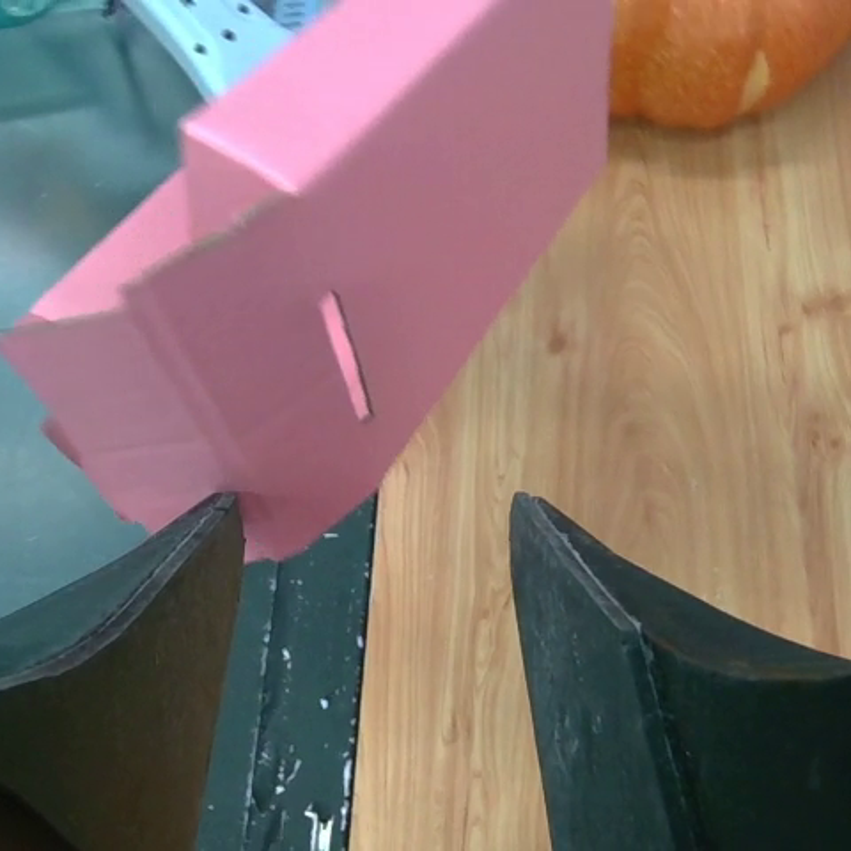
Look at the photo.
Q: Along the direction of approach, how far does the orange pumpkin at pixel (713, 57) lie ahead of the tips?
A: 36.4 centimetres
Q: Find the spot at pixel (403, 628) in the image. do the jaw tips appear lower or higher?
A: Higher
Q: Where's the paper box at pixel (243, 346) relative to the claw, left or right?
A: Left
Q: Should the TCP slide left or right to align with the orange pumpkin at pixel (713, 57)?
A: Right
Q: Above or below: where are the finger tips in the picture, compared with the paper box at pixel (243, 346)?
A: Below
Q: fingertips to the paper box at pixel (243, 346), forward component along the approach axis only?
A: 0.6 centimetres
